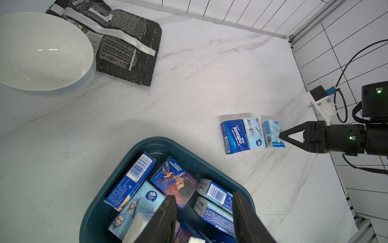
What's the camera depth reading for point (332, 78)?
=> Roughly 518 mm from the viewpoint.
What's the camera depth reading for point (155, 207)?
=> Roughly 215 mm from the viewpoint.
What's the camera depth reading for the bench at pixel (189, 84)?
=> Roughly 333 mm from the viewpoint.
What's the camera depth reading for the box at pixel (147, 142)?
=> Roughly 209 mm from the viewpoint.
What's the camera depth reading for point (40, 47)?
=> Roughly 216 mm from the viewpoint.
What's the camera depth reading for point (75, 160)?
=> Roughly 217 mm from the viewpoint.
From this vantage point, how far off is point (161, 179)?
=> About 228 mm.
